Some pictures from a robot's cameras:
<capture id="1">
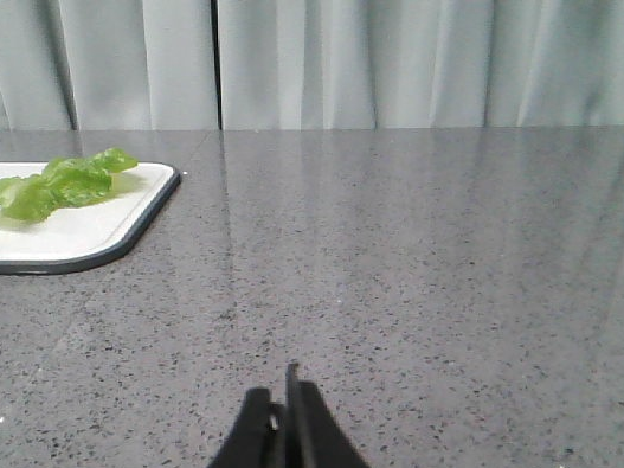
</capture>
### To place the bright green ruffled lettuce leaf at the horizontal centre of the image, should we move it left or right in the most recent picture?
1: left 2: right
2

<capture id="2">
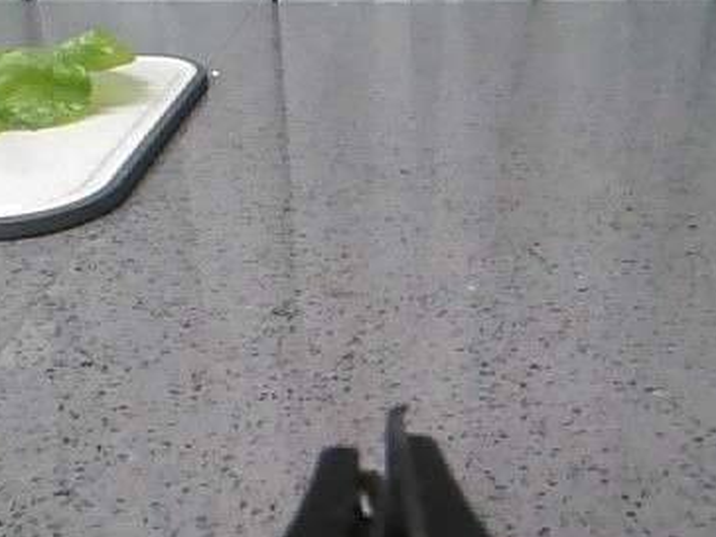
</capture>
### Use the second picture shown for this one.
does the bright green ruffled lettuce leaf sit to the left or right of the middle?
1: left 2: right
1

